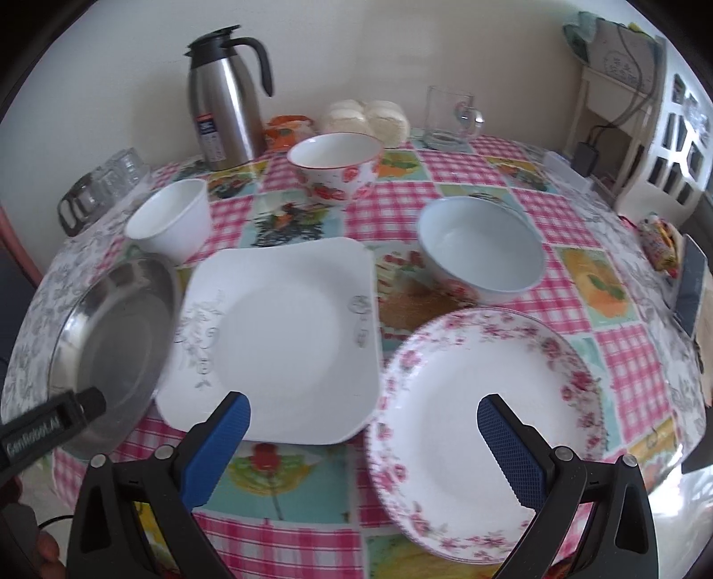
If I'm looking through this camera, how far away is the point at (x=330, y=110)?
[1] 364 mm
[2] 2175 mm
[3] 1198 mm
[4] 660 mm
1
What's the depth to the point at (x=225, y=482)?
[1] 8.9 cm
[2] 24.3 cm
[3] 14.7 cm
3
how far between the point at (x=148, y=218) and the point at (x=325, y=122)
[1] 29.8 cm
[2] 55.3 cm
1
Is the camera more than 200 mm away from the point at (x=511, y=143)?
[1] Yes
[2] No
1
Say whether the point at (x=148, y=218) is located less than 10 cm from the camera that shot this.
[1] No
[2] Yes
1
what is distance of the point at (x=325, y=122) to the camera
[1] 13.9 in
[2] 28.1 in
1
